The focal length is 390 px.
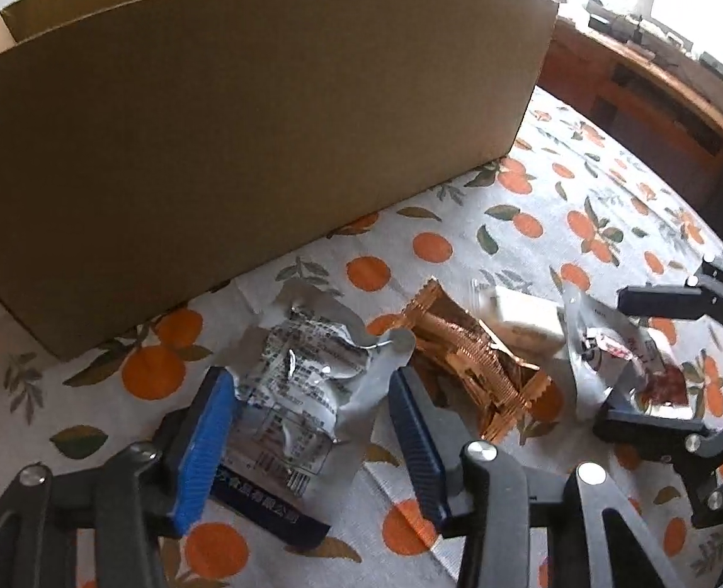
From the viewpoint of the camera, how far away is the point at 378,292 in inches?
6.73

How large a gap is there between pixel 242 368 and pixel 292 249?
0.068m

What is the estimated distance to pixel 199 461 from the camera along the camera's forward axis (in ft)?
0.255

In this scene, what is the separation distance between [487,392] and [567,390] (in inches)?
2.06

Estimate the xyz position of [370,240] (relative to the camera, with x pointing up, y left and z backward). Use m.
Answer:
(0.026, -0.005, -0.189)

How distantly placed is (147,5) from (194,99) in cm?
3.2

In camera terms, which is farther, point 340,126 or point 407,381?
point 340,126

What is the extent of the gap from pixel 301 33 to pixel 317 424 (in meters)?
0.118

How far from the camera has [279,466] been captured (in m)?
0.111

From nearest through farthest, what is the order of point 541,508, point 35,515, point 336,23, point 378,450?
1. point 35,515
2. point 541,508
3. point 336,23
4. point 378,450

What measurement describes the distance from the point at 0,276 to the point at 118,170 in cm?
5.2

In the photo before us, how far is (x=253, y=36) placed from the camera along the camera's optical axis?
0.084m

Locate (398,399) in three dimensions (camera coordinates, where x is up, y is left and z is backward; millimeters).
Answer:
(-30, -11, -109)

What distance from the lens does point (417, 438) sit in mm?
91

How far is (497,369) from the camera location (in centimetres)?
13.5

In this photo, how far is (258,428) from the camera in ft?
0.371

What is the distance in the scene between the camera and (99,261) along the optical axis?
106 millimetres

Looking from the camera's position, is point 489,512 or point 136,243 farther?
point 136,243

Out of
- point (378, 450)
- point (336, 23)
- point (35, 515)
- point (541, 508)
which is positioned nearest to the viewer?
point (35, 515)

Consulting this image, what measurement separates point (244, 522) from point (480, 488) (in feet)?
0.262

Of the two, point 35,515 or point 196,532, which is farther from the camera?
point 196,532

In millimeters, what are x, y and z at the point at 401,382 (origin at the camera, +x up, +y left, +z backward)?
(-26, -12, -113)

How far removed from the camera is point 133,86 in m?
0.073
